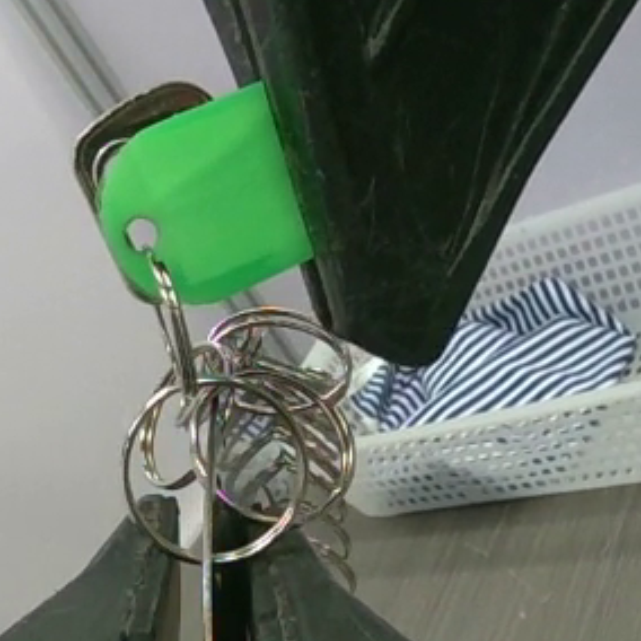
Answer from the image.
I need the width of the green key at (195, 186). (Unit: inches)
0.9 inches
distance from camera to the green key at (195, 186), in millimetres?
114 millimetres
